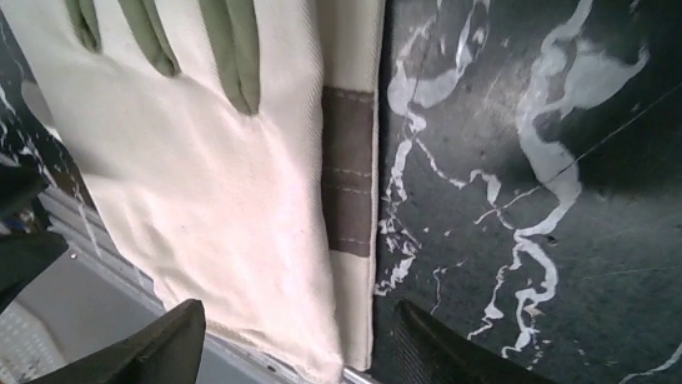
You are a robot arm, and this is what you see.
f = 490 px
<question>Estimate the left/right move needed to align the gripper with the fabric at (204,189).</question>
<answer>4.1cm left</answer>
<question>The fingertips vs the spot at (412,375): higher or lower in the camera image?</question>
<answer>higher</answer>
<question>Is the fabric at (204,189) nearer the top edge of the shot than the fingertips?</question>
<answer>yes</answer>
